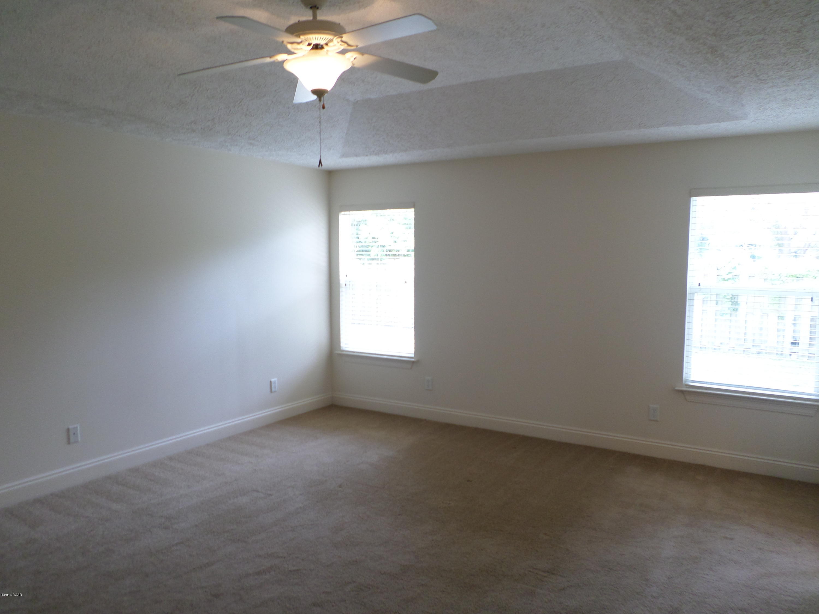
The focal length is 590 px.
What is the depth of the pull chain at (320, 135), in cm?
269.0
